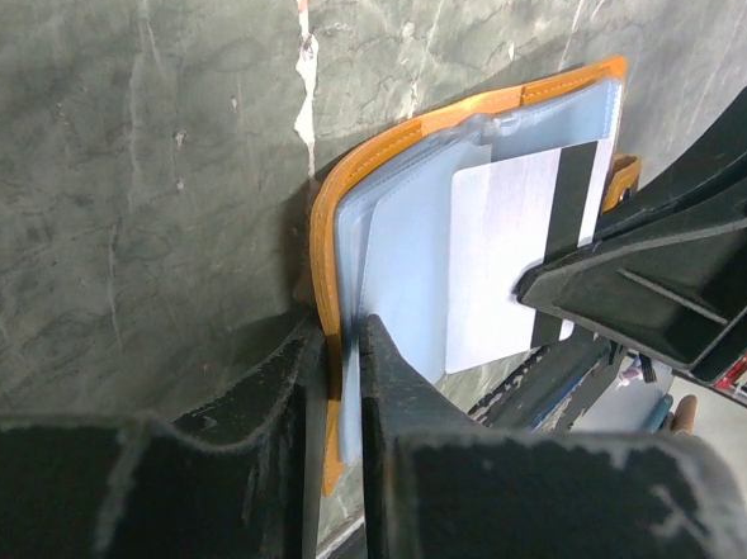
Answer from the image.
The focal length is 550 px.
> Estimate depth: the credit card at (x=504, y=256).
Its depth is about 7.1 inches.
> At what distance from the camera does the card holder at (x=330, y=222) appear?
The depth is 5.2 inches.
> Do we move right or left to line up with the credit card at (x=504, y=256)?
Pretty sure it's right.
